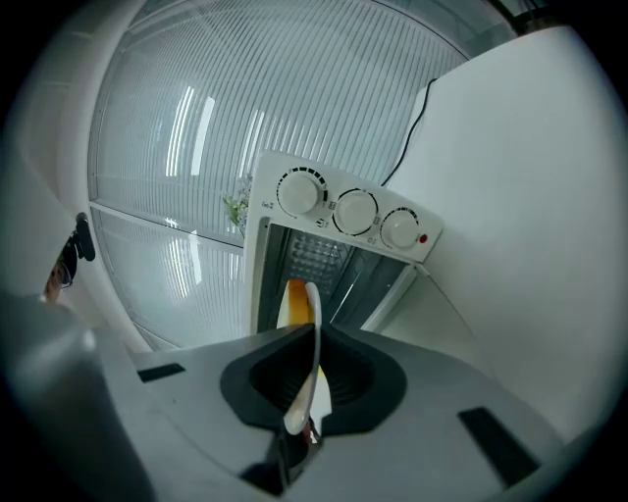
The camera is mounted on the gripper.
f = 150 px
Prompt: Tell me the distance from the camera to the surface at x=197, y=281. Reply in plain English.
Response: Depth: 57.8 centimeters.

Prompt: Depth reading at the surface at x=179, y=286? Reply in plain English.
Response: 59.3 centimeters, roughly.

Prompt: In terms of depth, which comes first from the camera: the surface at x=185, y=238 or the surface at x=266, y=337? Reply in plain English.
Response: The surface at x=266, y=337 is closer to the camera.

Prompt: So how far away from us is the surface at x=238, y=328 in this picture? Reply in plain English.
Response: I'd estimate 73.2 centimeters.

